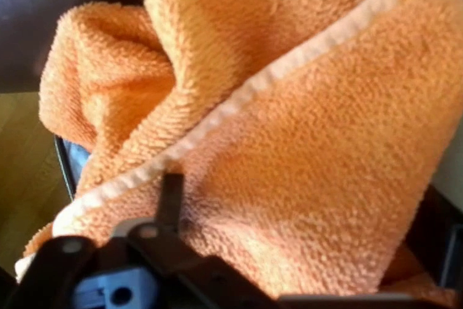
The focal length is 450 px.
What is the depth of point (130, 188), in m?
0.160
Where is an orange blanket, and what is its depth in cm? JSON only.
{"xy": [277, 84], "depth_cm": 15.4}
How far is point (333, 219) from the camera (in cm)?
15.0
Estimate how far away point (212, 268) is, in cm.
9.6
